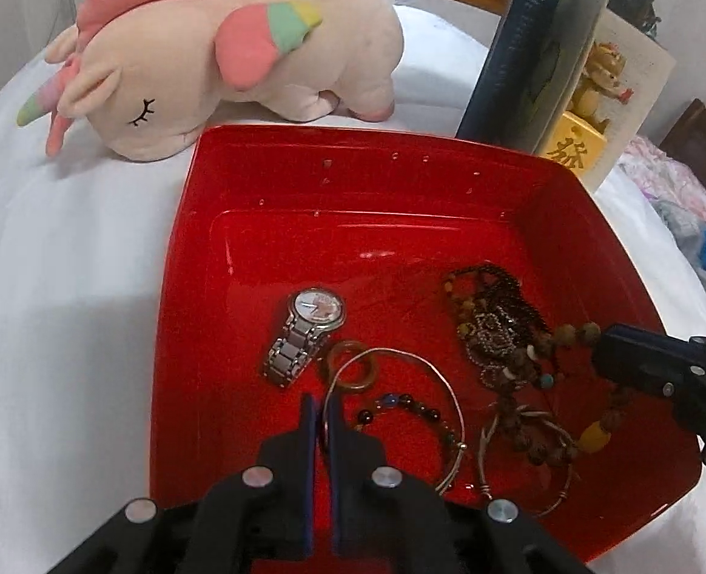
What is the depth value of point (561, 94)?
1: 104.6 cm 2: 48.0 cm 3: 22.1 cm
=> 3
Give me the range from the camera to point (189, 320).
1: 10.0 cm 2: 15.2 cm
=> 2
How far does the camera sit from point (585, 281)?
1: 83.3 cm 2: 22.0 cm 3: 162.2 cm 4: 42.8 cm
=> 2
